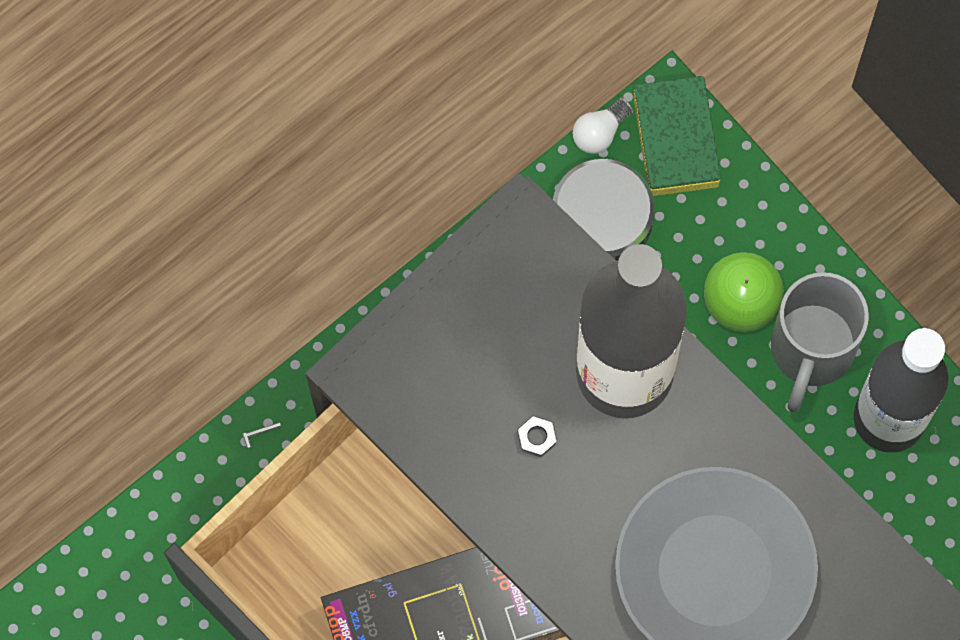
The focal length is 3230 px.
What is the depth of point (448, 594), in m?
2.565
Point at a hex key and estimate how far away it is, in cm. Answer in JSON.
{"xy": [257, 432], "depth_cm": 265.7}
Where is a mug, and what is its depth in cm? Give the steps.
Position in the image: (818, 331)
Endpoints: (791, 393), (840, 276)
Span in the image = sqrt((840 - 791)^2 + (393 - 276)^2) = 127 px
Real span: about 10.3 cm
Distance = focal length * real span / span in the image = 3230 * 10.3 / 127 = 262.0 cm
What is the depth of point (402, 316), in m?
2.518
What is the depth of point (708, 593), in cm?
245.6
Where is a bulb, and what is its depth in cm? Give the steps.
Position in the image: (600, 127)
Endpoints: (579, 147), (625, 100)
Span in the image = sqrt((625 - 579)^2 + (147 - 100)^2) = 66 px
Real span: about 5.7 cm
Distance = focal length * real span / span in the image = 3230 * 5.7 / 66 = 279.0 cm
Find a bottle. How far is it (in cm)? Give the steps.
Position in the image: (630, 334)
Endpoints: (579, 326), (682, 335)
Span in the image = sqrt((682 - 579)^2 + (335 - 326)^2) = 103 px
Real span: about 7.5 cm
Distance = focal length * real span / span in the image = 3230 * 7.5 / 103 = 235.2 cm
